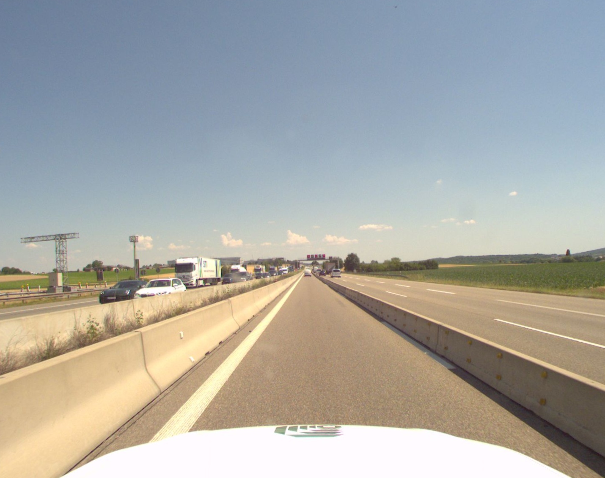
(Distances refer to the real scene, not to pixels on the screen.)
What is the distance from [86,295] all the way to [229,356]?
39.2m

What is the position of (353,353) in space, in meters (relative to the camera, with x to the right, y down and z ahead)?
(0.94, 2.10, 7.46)

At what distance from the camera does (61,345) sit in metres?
7.57

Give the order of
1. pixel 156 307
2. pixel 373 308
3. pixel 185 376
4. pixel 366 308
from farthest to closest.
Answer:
pixel 366 308 > pixel 373 308 > pixel 156 307 > pixel 185 376

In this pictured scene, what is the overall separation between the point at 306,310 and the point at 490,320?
6766 mm

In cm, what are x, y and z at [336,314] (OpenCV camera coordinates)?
(121, 264, 1426)

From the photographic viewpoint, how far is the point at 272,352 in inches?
301

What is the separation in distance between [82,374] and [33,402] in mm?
716

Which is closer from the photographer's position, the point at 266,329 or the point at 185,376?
the point at 185,376

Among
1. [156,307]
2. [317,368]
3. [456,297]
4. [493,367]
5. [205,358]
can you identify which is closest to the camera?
[493,367]

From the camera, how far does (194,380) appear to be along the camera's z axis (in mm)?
5654

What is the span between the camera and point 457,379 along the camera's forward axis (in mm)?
5559

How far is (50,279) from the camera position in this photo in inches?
1700

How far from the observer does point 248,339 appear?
926 cm

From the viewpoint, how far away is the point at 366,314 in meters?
14.3

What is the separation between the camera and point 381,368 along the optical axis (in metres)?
6.21

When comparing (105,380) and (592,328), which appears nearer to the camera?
(105,380)

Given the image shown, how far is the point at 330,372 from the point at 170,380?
233 centimetres

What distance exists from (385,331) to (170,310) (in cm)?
759

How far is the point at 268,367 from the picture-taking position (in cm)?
640

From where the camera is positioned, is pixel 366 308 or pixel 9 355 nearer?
pixel 9 355

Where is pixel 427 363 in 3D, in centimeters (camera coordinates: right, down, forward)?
(204, 202, 659)

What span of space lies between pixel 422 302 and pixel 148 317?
1257 centimetres
